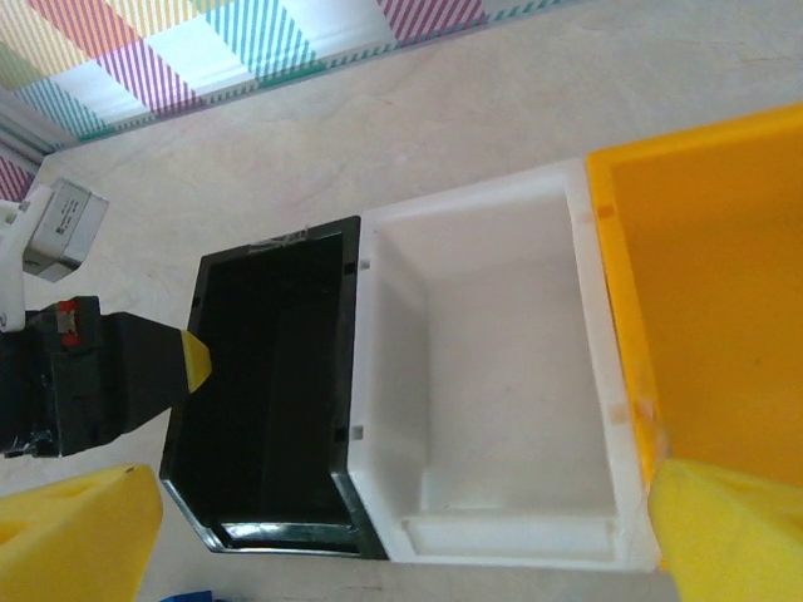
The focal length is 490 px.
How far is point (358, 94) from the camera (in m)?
0.450
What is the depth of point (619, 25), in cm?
35.4
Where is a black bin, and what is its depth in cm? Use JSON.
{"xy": [270, 389], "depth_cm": 33.6}
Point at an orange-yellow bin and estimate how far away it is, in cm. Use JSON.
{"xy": [715, 289], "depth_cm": 25.8}
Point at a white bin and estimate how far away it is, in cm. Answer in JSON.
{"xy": [502, 376], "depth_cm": 29.1}
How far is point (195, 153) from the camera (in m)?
0.532
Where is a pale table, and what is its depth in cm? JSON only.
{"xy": [377, 138], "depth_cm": 41.7}
